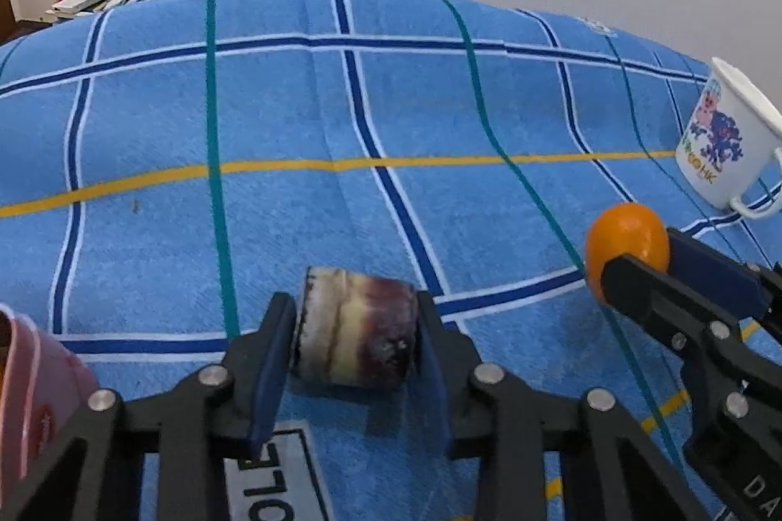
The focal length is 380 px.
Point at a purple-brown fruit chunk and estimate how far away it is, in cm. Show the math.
Location: (357, 332)
Edge pixels: (299, 323), (416, 336)
Size in pixels = sqrt((416 - 299)**2 + (336 - 323)**2) = 118 px
Actual size ~ 3.2 cm
Distance from the camera = focal length * actual size / size in pixels = 380 * 3.2 / 118 = 10.3 cm
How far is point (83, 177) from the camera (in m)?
0.15
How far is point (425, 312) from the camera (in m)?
0.10
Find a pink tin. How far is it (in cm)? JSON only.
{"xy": [45, 379], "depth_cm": 7.4}
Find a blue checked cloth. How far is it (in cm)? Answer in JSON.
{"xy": [301, 105], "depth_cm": 19.2}
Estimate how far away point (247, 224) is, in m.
0.15
